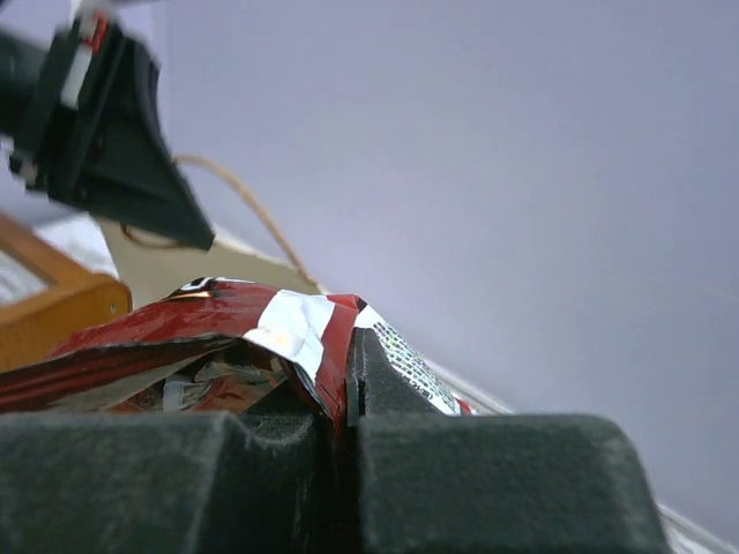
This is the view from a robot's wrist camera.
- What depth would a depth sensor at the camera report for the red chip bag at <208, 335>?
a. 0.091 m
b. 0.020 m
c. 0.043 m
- a. 0.091 m
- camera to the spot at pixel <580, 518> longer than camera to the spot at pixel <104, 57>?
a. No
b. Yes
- a. No
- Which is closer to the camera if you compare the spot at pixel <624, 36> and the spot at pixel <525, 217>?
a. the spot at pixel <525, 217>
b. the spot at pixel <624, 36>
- b. the spot at pixel <624, 36>
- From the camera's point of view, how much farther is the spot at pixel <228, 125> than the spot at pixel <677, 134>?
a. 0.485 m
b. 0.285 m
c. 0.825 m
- b. 0.285 m
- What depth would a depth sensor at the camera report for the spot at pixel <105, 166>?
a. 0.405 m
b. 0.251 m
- b. 0.251 m
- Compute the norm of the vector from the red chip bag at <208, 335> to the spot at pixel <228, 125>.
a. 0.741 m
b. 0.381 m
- a. 0.741 m
